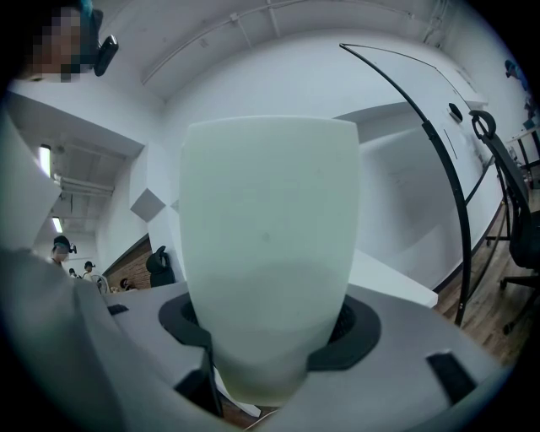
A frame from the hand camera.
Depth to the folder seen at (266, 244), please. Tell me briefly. About 5.2 cm.
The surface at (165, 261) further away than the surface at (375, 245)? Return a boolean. True
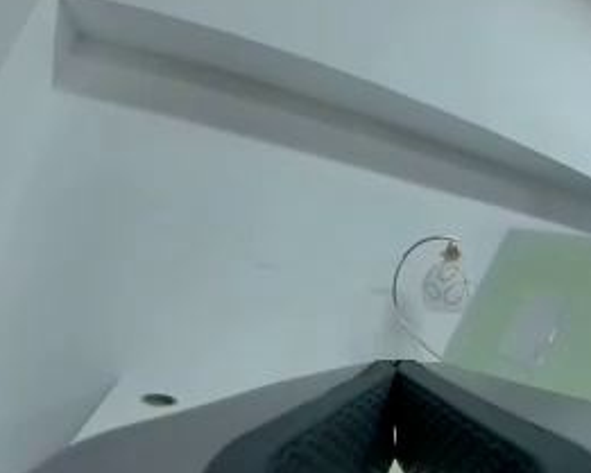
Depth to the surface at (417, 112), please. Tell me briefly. About 81.6 cm.
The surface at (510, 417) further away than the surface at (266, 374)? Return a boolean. False
